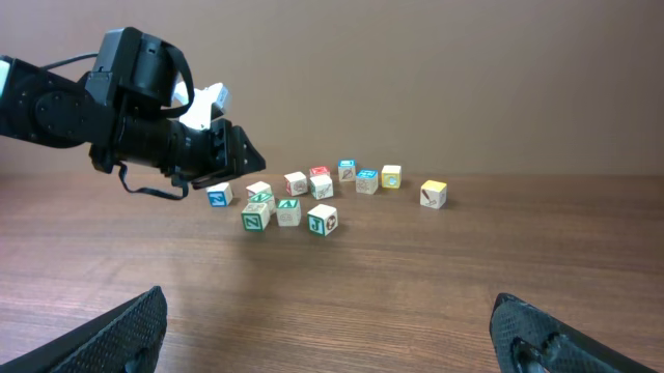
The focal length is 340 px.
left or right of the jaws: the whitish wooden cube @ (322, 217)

That's left.

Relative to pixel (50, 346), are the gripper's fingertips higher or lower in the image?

In the image, the gripper's fingertips appear higher than pixel (50, 346).

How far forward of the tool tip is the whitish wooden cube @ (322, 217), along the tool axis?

0.324 meters in the pointing direction.

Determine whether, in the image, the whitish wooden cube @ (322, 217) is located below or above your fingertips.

The whitish wooden cube @ (322, 217) appears above the fingertips in the image.

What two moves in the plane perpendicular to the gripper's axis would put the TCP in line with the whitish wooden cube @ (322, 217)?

You'd move 0.011 meters to the left and 0.156 meters down.

